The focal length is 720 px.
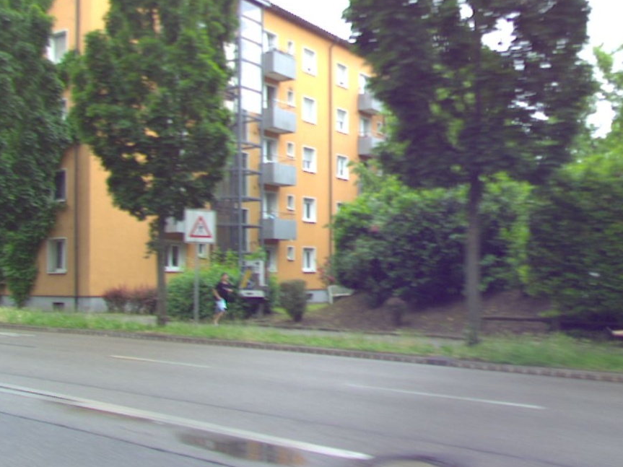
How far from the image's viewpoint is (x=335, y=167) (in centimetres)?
4357

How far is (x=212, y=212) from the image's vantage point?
753 inches

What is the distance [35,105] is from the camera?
27366 millimetres

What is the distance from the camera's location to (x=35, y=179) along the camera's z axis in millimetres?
26800

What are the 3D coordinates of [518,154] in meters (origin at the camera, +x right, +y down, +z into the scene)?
(3.51, -1.31, 11.83)

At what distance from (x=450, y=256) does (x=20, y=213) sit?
1623cm

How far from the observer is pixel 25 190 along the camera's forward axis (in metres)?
26.6

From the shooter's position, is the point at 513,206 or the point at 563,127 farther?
the point at 513,206

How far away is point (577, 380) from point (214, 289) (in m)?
11.4

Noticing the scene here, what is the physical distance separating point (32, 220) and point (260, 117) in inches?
531

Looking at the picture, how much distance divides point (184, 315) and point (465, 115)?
43.6 ft

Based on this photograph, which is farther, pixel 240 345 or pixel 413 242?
pixel 413 242

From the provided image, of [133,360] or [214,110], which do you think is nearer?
[133,360]

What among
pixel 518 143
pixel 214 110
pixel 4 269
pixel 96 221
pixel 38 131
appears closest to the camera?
pixel 518 143

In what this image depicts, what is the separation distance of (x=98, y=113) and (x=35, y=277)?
50.4 ft

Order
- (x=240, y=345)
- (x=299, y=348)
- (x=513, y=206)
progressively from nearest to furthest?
1. (x=299, y=348)
2. (x=240, y=345)
3. (x=513, y=206)

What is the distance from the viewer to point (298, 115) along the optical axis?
40.9m

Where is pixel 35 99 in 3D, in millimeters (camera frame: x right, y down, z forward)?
(-9632, -4584, 27441)

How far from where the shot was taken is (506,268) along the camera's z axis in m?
18.4

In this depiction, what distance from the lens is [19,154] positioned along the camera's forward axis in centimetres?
2662

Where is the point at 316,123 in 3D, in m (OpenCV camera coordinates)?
(0.42, -6.22, 42.24)

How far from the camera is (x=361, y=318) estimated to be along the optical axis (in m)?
19.3

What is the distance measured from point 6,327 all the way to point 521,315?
16.5m
